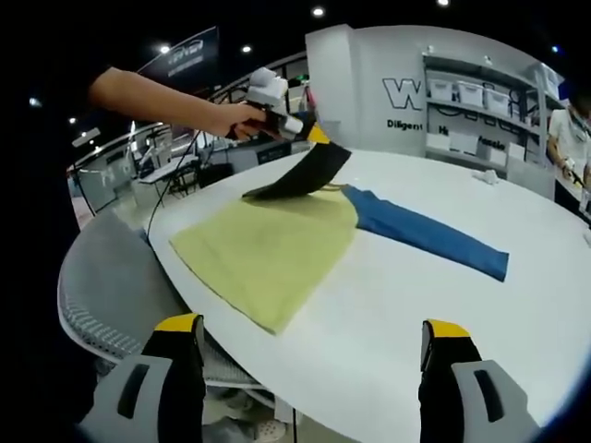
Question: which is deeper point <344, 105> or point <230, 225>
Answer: Point <344, 105>.

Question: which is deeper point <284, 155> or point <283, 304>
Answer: Point <284, 155>.

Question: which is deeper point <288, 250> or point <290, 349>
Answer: Point <288, 250>.

